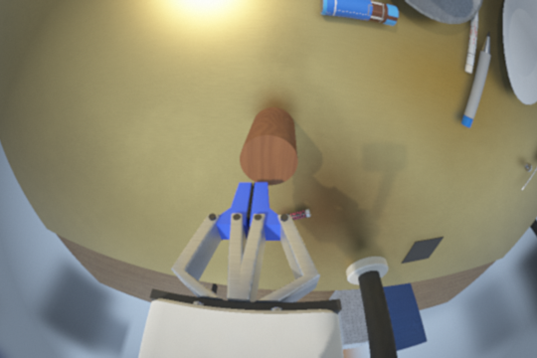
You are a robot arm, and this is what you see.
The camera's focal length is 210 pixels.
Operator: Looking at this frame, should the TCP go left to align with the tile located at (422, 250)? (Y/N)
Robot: N
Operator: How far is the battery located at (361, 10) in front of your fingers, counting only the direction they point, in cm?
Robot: Roughly 7.5cm ahead of the tips.
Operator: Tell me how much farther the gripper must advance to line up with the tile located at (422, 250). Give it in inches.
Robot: 2.8in in the pointing direction.
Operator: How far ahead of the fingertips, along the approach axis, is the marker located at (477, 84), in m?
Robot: 0.077m forward.
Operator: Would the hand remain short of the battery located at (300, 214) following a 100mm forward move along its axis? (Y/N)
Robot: N
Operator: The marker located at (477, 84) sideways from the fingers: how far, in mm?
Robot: Roughly 261mm right.
